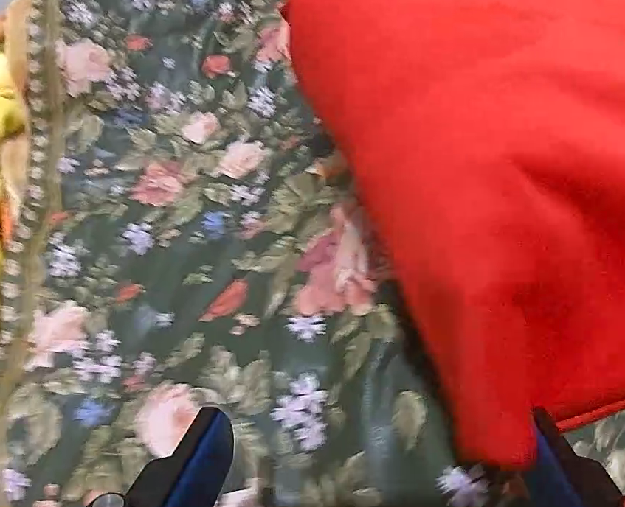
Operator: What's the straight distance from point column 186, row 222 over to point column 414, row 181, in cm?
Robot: 20.0 cm
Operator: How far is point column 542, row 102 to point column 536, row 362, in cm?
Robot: 8.1 cm
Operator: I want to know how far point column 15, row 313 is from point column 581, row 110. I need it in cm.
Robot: 33.8 cm
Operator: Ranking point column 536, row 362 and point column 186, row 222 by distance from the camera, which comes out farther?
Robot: Point column 186, row 222
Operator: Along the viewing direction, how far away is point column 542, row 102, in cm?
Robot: 12.4 cm
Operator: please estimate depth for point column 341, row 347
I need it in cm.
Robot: 16.2 cm
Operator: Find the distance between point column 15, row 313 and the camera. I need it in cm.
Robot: 26.6 cm
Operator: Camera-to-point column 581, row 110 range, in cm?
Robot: 12.1 cm
